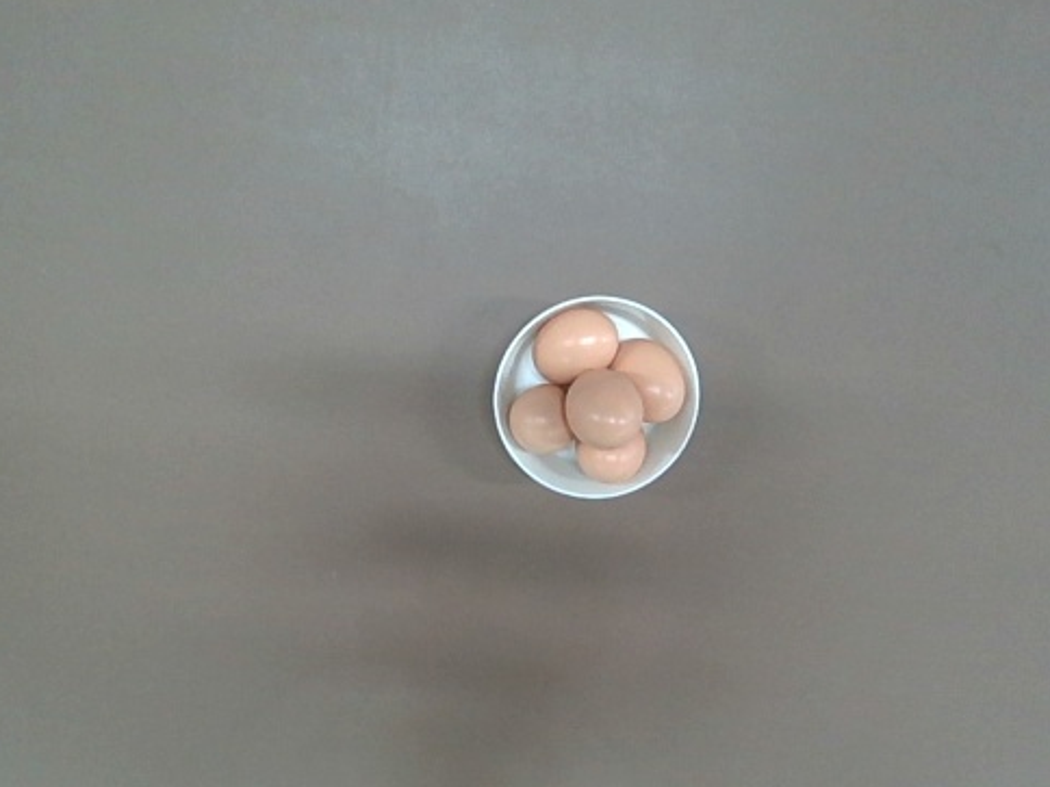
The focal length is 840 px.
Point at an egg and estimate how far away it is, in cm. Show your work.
Location: (575, 341)
Opposite edges: (534, 361), (615, 325)
Apparent size = sqrt((615 - 534)**2 + (361 - 325)**2) = 89 px
True size ~ 5.1 cm
Distance = focal length * true size / apparent size = 840 * 5.1 / 89 = 48.1 cm
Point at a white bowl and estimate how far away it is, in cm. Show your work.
Location: (556, 471)
Opposite edges: (493, 396), (697, 396)
Apparent size = 697 - 493 = 204 px
True size ~ 12.0 cm
Distance = focal length * true size / apparent size = 840 * 12.0 / 204 = 49.4 cm
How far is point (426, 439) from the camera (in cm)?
54.5
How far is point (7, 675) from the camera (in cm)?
60.9
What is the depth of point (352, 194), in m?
0.496
